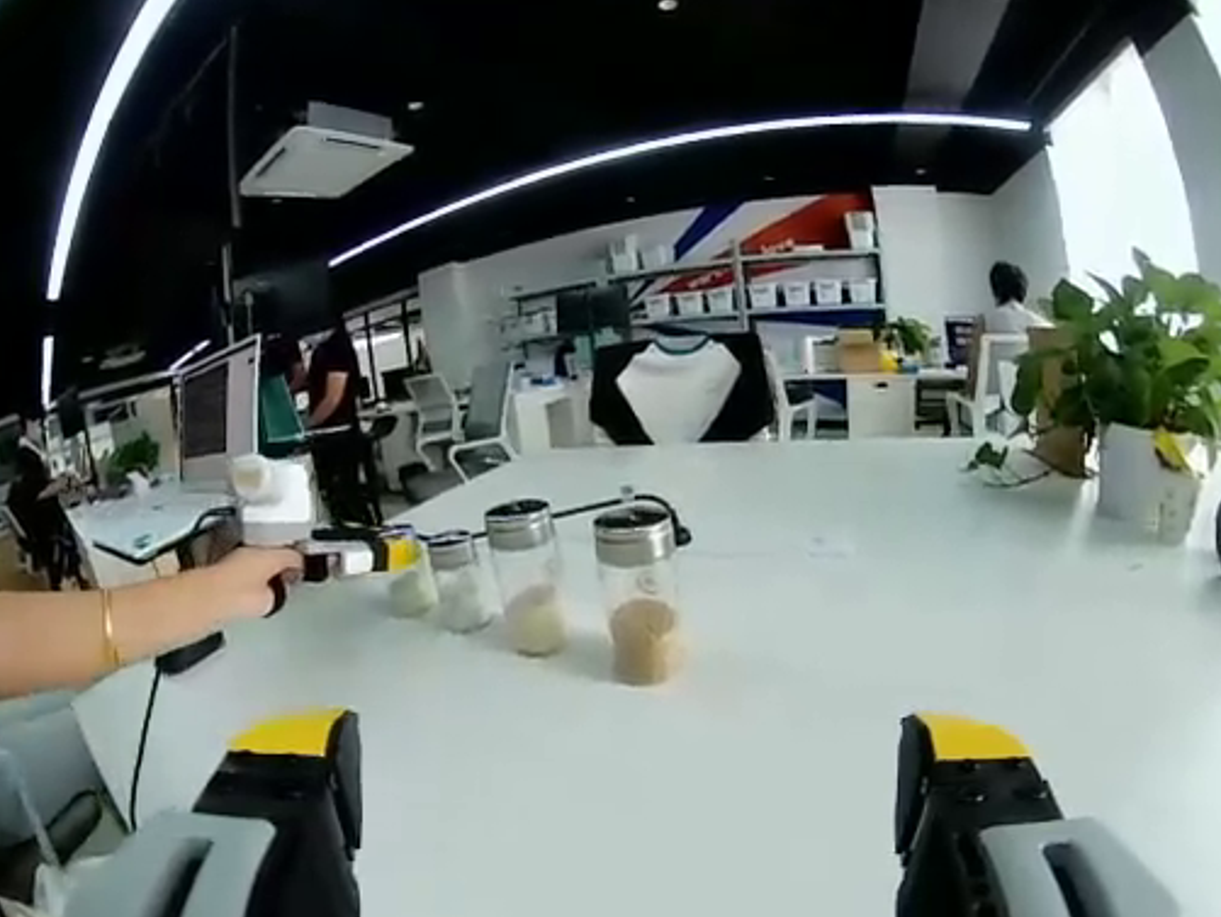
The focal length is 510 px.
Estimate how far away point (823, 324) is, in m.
4.35
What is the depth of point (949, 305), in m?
3.83
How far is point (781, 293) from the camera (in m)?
4.45
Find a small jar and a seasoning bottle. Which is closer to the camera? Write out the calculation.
Small jar: at (524, 541), depth ≈ 37.9 cm
Seasoning bottle: at (453, 558), depth ≈ 43.2 cm
Depths: 37.9 < 43.2
Closer to the camera: small jar
